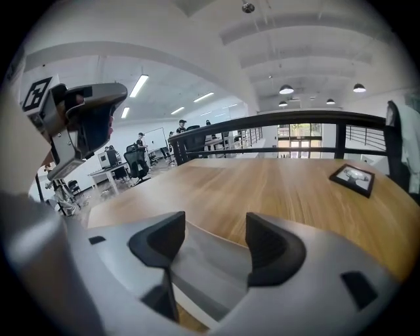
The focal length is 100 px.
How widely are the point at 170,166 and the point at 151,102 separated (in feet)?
13.653

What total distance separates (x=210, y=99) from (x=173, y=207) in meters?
6.168

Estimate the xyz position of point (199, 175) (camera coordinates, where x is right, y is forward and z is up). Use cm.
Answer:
(-6.4, 51.2, -4.6)

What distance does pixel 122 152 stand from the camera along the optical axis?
15.100 feet

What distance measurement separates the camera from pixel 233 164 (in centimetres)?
58.5

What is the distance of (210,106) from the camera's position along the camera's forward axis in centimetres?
531.8

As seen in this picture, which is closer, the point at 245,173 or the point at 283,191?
the point at 283,191

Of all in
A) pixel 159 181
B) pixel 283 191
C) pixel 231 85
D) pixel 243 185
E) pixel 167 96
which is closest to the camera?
pixel 283 191

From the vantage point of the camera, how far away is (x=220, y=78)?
6.236 ft

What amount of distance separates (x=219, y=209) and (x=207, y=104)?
6.303 metres

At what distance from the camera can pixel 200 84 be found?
3.902 m

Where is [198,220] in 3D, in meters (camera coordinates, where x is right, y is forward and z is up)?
(-0.033, 0.219, -0.132)

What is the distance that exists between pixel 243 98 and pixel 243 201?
4.429 m

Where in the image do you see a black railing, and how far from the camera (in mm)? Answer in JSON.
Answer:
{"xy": [262, 121], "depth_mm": 592}

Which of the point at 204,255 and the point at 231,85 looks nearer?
the point at 204,255

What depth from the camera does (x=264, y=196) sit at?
25.3cm

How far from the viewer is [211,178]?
44.1cm

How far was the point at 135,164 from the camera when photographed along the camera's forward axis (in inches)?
81.05
